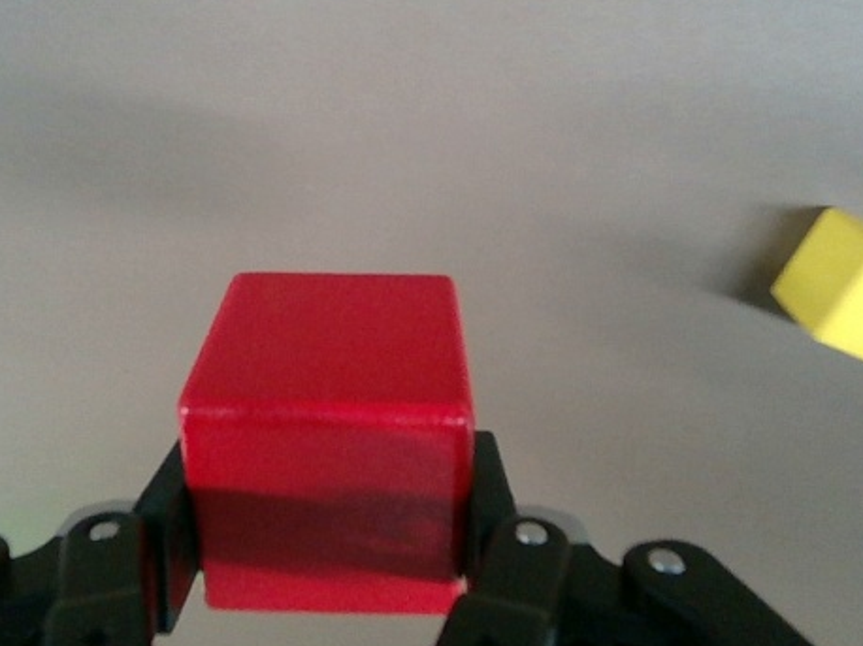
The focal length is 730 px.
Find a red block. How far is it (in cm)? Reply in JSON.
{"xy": [325, 402], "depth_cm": 11.9}
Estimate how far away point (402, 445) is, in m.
0.118
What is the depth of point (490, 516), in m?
0.125
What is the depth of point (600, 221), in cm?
35.4
